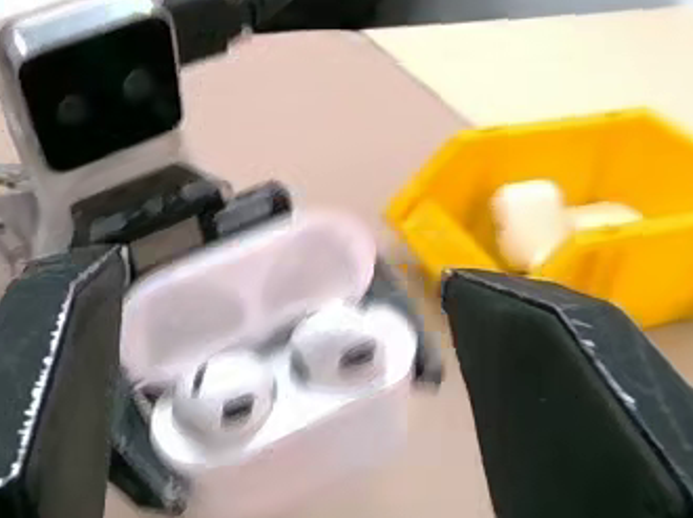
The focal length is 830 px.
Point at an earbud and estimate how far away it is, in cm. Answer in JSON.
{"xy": [334, 347], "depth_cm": 17.4}
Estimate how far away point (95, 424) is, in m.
0.078
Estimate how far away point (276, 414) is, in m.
0.173
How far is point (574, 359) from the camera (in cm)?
7.2
